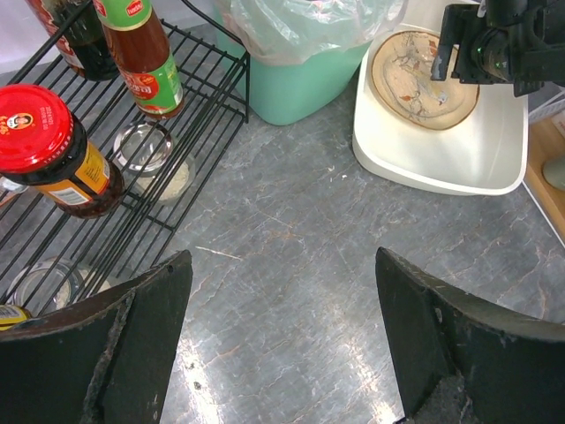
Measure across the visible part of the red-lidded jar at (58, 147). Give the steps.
True size: about 6.0 cm
Opposite edges: (16, 182), (83, 127)
Apparent size = sqrt((83 - 16)^2 + (182 - 127)^2) = 87 px
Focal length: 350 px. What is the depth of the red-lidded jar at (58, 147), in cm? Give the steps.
Depth = focal length * true size / apparent size = 350 * 6.0 / 87 = 24.1 cm
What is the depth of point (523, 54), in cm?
36.4
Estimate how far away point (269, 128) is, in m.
0.567
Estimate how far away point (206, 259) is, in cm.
49.7
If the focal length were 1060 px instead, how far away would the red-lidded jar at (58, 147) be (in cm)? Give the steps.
Depth = focal length * true size / apparent size = 1060 * 6.0 / 87 = 73.1 cm
